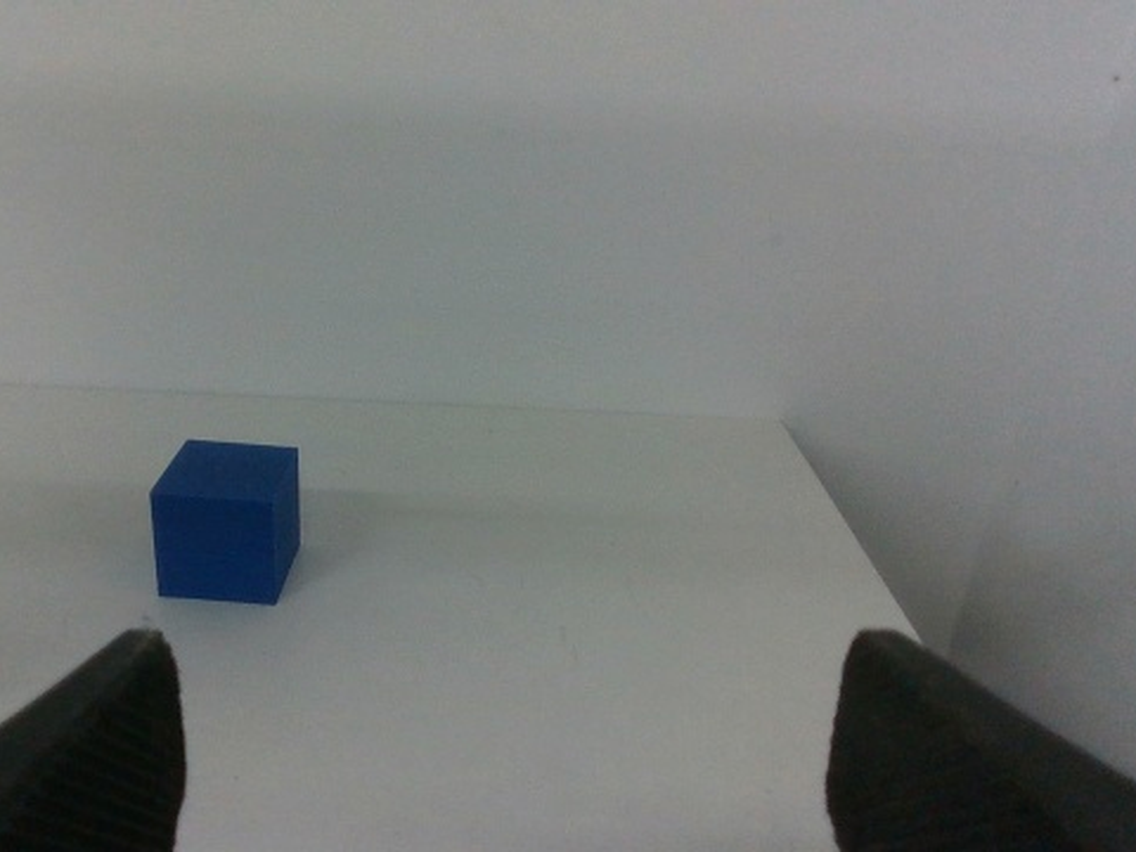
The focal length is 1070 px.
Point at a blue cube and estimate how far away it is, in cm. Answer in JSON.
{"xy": [226, 521], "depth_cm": 43.5}
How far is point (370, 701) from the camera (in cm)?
39.9
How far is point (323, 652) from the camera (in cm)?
42.5
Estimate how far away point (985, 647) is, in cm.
67.4
